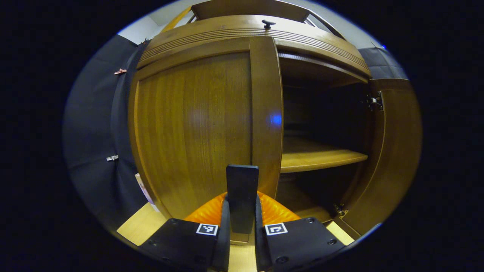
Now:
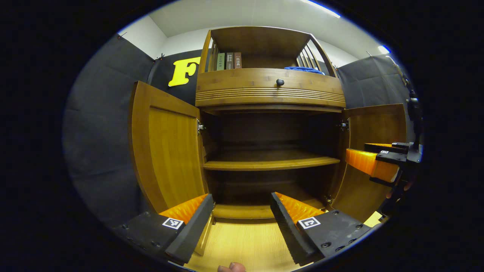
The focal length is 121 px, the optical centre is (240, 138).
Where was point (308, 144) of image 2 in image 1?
[314, 132]
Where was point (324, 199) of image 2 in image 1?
[333, 209]
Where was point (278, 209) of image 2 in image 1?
on the gripper
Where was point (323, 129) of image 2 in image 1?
[338, 109]
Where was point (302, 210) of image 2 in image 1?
on the gripper
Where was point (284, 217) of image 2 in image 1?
on the gripper
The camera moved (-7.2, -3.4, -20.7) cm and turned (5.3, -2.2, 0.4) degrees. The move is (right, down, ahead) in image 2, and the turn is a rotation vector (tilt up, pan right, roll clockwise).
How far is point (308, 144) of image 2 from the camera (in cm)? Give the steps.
In image 1: (314, 132)
Lens distortion: too large to triangulate
Depth ≈ 66.9 cm
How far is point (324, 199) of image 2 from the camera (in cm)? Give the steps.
In image 1: (333, 209)
Lens distortion: too large to triangulate
Depth ≈ 42.6 cm
